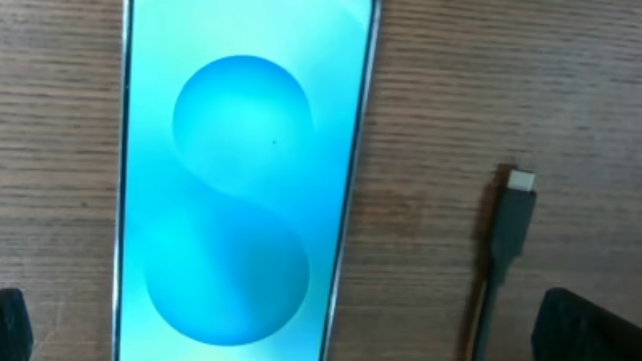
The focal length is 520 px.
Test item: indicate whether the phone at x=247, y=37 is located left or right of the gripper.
left

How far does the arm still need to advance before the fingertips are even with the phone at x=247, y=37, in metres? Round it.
0.07 metres from the fingertips.

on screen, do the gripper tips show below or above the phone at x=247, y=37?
In the picture, the gripper tips are below the phone at x=247, y=37.

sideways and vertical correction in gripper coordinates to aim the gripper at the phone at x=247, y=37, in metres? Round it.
Shift 0.01 metres to the left and 0.03 metres up.

